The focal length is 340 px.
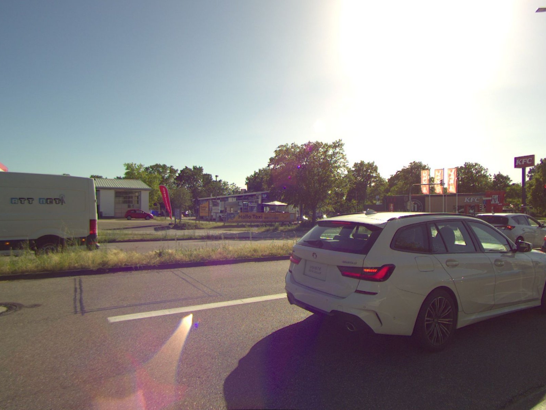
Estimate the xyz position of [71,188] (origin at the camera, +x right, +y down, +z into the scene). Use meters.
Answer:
(-5.96, -0.48, 9.85)

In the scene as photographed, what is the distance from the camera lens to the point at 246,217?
34935 millimetres

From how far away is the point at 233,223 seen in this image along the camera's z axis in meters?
33.2

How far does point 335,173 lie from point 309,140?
13.4 ft

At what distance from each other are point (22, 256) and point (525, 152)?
97661 millimetres

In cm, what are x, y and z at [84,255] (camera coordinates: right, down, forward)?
(-446, 114, 786)

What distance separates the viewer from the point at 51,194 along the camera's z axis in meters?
9.55

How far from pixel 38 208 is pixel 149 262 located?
395 cm

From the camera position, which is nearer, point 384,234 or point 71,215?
point 384,234

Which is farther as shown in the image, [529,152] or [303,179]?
[529,152]

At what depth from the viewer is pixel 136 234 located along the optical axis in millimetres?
20344

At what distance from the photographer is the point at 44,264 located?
7.21 metres

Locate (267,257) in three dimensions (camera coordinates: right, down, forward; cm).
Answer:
(-17, 147, 985)

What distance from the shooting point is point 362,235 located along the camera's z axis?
3645 mm

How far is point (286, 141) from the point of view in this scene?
31367mm

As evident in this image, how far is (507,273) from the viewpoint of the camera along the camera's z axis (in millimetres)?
4385

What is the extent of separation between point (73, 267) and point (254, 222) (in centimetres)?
2723

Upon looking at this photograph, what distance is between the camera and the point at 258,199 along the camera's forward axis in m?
54.2

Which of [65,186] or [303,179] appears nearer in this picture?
[65,186]

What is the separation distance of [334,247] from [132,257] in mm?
6169

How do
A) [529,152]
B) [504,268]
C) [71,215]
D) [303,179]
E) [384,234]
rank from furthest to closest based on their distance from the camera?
[529,152], [303,179], [71,215], [504,268], [384,234]

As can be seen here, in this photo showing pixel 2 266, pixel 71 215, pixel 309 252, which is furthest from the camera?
pixel 71 215

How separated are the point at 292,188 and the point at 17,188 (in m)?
24.5
